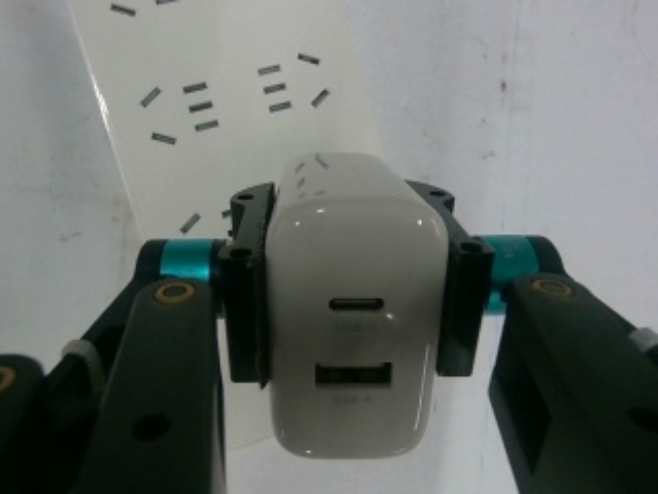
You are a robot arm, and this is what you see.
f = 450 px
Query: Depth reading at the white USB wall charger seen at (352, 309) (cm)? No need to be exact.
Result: 8 cm
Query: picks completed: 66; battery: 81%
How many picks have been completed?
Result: 66 picks
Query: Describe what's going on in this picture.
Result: A black gripper with teal parts is holding a white charger with two ports facing the camera. Below it is a pale surface with some scuffs, and a whitish sheet printed with small dark dashes lies on it.
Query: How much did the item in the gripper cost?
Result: I can't tell its price from a photo.
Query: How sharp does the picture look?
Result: It's a bit soft and grainy, though the main shapes are still clear.
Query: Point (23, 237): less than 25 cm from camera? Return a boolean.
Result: true
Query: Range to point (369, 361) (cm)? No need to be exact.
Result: 9 cm
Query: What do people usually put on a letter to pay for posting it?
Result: A postage stamp
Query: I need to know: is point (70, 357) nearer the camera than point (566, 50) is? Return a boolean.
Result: true
